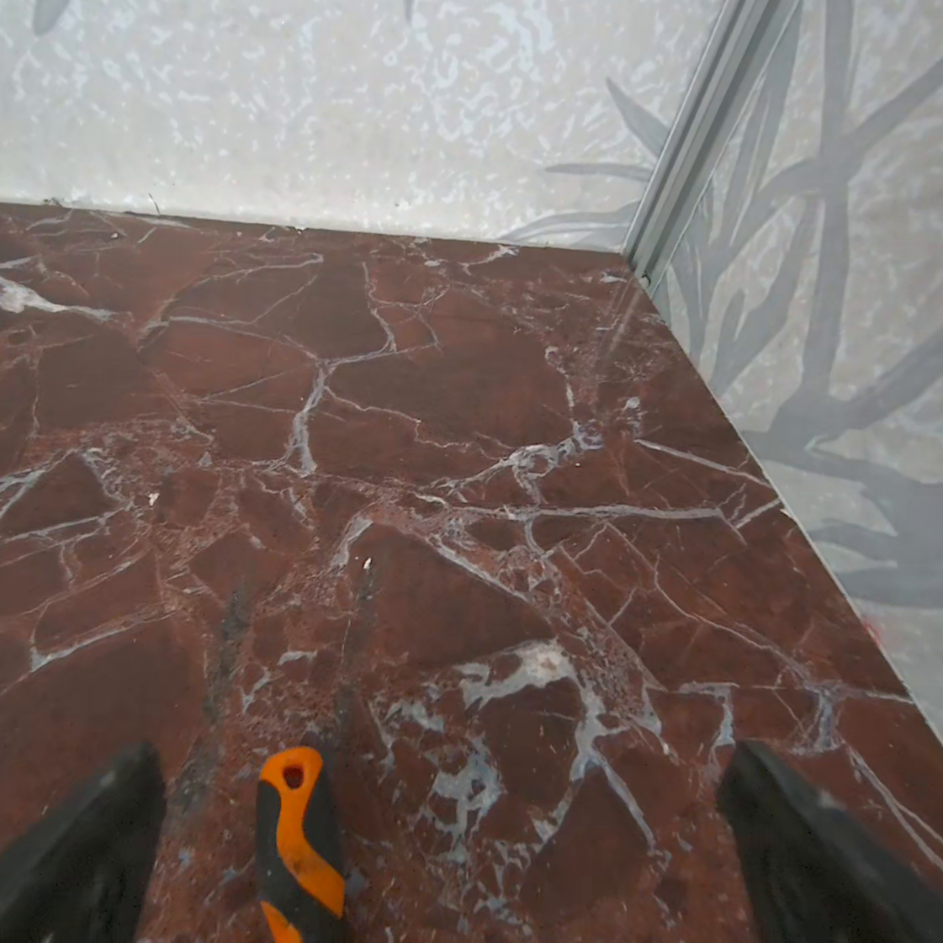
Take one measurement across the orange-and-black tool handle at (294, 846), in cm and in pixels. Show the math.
Actual size ≈ 2.5 cm
Endpoints: (255, 850), (340, 843)
Apparent size = sqrt((340 - 255)^2 + (850 - 843)^2) = 85 px
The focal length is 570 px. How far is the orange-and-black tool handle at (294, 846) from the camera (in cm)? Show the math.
Depth = focal length * actual size / apparent size = 570 * 2.5 / 85 = 16.8 cm
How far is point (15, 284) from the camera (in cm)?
33.8
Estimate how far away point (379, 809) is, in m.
0.199
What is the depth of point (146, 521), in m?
0.253
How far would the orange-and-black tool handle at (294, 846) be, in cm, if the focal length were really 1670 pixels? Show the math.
Depth = focal length * actual size / apparent size = 1670 * 2.5 / 85 = 49.1 cm
